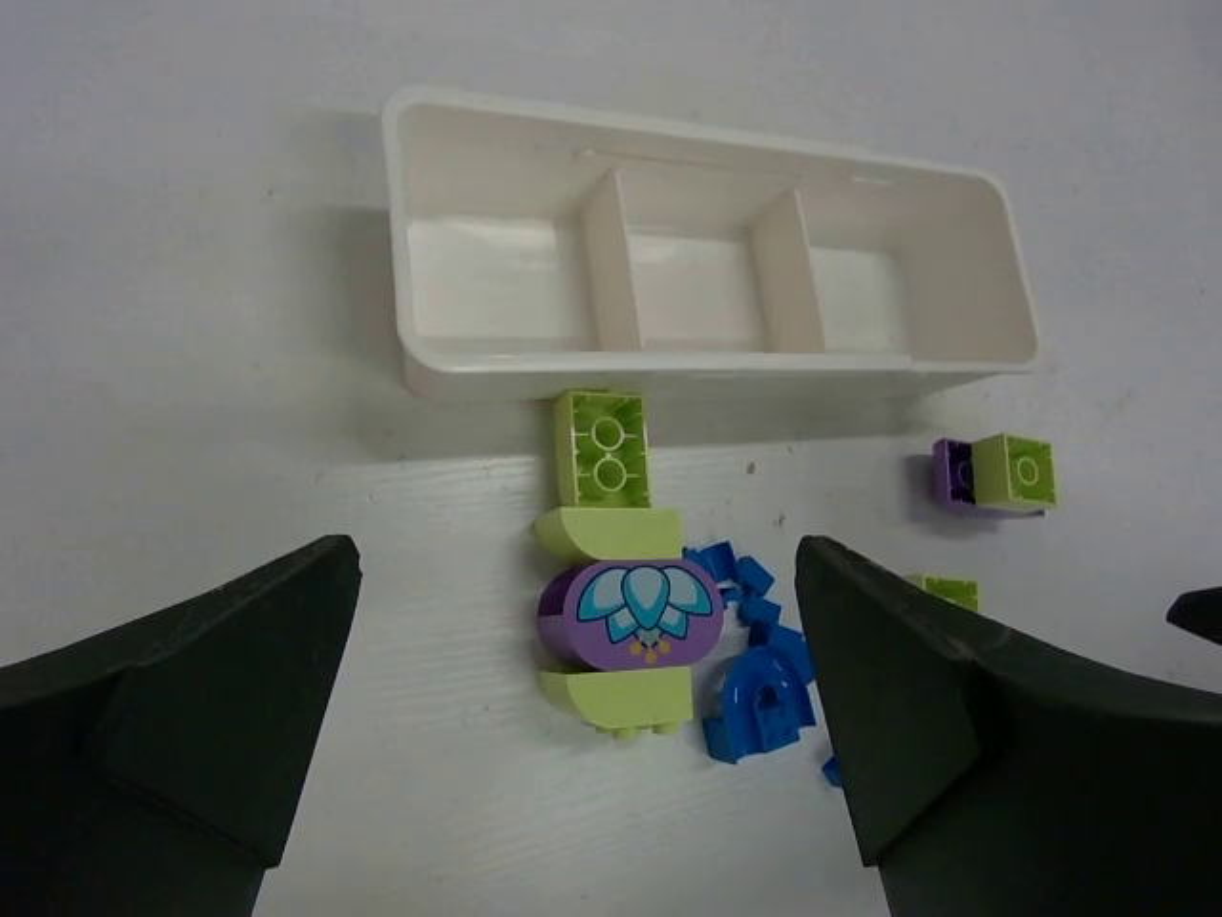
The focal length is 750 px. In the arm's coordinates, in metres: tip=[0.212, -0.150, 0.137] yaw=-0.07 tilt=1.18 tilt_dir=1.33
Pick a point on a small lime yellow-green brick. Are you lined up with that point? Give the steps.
Small lime yellow-green brick: at (621, 705)
Going straight down, the gripper lands at: (461, 603)
Gap right in the image: about 0.051 m
Gap up in the image: about -0.036 m
Image right, in the arm's axes = (cos(yaw), sin(yaw)) = (cos(-0.07), sin(-0.07)) = (0.998, -0.070)
Image up, in the arm's axes = (-sin(yaw), cos(yaw)) = (0.070, 0.998)
Move = gap right * image right + gap up * image up = 0.051 * (0.998, -0.070) + (-0.036) * (0.070, 0.998) = (0.048, -0.039) m
Goal = tip + move = (0.212, -0.150) + (0.048, -0.039) = (0.260, -0.189) m
Length of the move = sqrt(0.048^2 + (-0.039)^2) = 0.062 m
Lined up (within 0.02 m)? 0.062 >= 0.02, so no
